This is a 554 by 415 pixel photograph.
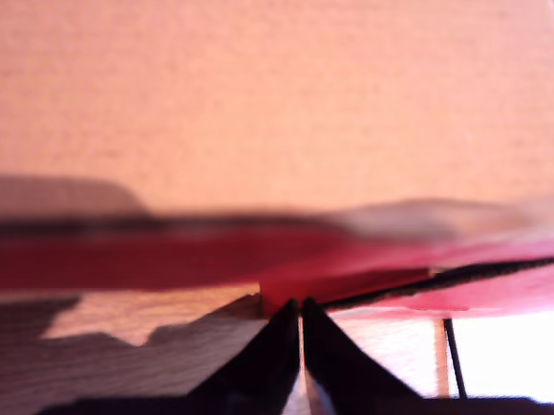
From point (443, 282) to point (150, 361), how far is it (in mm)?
90

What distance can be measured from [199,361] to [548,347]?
28.8cm

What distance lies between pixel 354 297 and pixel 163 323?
0.208 ft

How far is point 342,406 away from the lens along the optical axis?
0.233 ft

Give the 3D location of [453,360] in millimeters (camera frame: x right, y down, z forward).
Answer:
(96, 84, 232)

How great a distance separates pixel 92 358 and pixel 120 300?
1.8cm

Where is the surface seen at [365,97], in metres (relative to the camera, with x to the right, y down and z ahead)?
(0.014, -0.018, 0.071)

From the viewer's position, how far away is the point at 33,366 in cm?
11.4

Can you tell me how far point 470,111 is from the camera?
0.236 ft

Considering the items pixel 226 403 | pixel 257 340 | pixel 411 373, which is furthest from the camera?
pixel 411 373

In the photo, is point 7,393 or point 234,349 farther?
point 234,349

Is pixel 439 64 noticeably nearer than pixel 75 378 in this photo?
Yes

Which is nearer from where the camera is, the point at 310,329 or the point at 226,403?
the point at 226,403

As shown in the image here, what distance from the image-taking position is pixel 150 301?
0.139 metres

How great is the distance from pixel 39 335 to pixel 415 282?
0.098 m

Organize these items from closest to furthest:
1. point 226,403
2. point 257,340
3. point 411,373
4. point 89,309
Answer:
point 226,403 → point 257,340 → point 89,309 → point 411,373

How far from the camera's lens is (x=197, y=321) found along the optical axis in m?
0.147

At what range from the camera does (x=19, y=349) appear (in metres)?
0.113

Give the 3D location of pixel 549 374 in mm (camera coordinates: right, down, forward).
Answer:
(194, 120, 301)

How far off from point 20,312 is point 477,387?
23.0cm

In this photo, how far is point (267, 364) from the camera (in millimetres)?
89

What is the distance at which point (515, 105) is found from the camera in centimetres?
7.3

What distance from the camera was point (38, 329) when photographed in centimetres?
11.8
